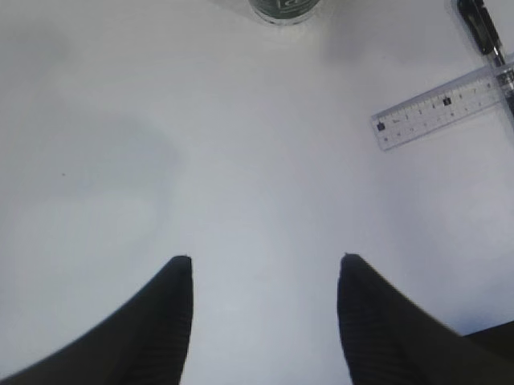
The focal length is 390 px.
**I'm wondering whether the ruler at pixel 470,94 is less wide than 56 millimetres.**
Yes.

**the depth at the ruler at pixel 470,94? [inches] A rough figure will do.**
Approx. 12 inches.

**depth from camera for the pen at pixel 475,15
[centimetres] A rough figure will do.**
Approx. 29 centimetres.

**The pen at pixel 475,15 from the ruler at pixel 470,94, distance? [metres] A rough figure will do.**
Approx. 0.06 metres.

